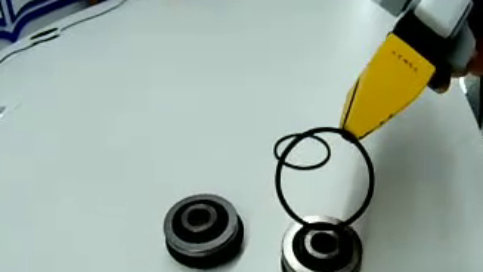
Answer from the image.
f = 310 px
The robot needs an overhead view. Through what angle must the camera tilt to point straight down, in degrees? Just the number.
55
